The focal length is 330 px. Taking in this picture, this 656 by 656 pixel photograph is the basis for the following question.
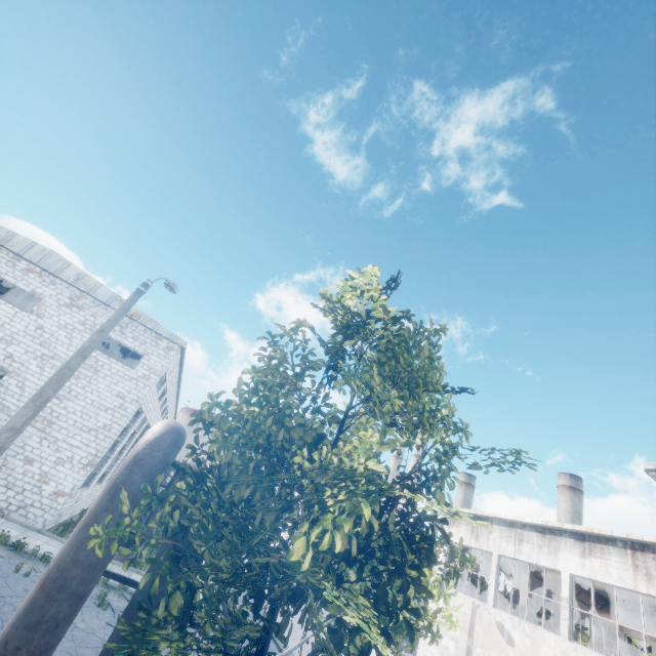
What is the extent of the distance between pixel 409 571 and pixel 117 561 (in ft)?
63.4

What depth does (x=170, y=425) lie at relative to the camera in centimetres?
506

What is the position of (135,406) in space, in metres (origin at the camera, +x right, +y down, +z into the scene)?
(-11.22, 4.58, 19.14)

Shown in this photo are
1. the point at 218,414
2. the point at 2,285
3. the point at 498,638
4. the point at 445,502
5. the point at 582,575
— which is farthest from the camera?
the point at 2,285

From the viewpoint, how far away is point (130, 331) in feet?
67.1

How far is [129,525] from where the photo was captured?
4.16 meters

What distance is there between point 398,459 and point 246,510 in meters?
73.3

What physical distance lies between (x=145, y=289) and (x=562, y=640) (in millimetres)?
22785

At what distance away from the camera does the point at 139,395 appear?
1942 centimetres

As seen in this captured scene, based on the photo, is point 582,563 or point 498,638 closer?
point 582,563

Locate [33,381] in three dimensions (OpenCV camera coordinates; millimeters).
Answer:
(-15835, 2892, 17625)

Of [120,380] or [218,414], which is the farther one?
[120,380]

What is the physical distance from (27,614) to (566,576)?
2138cm

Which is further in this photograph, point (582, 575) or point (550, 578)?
point (550, 578)

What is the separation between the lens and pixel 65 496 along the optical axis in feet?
54.2

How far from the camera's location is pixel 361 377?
443cm

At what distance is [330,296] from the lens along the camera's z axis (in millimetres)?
5668

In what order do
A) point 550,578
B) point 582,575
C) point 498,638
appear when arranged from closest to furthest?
1. point 582,575
2. point 498,638
3. point 550,578

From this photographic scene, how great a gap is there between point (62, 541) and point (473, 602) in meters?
22.2

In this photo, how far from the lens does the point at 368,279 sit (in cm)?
560

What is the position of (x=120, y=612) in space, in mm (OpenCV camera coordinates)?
(-7401, 10142, 11695)

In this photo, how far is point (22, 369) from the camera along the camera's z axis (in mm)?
17609

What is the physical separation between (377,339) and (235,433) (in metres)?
2.81
